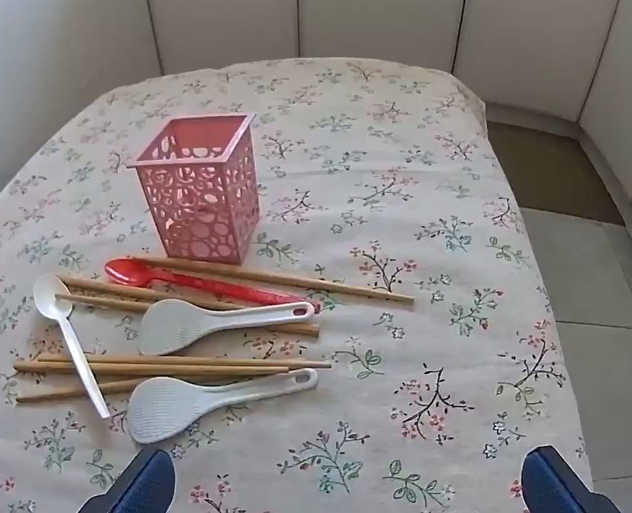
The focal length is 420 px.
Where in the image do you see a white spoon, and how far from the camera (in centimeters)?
[68, 335], 28.3 centimeters

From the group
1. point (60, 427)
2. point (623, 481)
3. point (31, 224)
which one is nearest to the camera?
point (60, 427)

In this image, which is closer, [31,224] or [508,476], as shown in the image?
[508,476]

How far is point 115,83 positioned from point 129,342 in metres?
0.84

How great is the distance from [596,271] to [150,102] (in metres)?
0.90

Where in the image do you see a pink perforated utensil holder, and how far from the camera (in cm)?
(201, 193), 29.2 cm

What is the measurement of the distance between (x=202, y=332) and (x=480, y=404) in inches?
7.95

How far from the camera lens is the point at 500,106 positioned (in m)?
1.08

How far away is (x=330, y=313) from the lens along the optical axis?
308 mm

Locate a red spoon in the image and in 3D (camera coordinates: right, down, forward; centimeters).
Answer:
(201,281), at (-9.1, 1.8, 32.3)

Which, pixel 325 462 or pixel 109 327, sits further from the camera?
pixel 109 327

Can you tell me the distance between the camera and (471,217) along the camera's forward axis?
0.37 m

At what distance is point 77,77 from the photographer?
726 millimetres

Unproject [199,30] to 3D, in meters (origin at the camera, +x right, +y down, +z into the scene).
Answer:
(-0.322, -0.631, 0.995)

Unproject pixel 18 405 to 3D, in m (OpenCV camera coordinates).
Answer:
(-0.246, 0.106, 0.260)

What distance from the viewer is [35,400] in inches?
10.32

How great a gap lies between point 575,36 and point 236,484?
121.1 centimetres

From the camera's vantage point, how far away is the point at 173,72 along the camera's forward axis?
3.593ft

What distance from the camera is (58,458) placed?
9.18 inches

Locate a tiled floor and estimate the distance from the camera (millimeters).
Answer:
(601, 281), 726 millimeters

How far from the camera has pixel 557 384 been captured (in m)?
0.26
